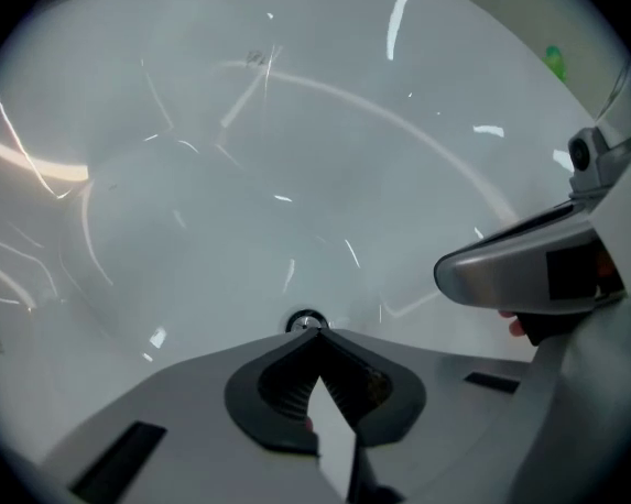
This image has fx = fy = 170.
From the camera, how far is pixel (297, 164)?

About 234 millimeters.

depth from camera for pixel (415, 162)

About 175 millimeters.

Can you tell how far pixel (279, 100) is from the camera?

About 190 millimeters.

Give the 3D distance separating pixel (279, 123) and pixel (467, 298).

About 293 millimeters.

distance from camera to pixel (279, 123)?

About 210 millimeters.

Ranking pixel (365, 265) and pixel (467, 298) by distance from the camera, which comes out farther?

Pixel (365, 265).

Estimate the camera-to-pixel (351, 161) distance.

About 208 millimeters.

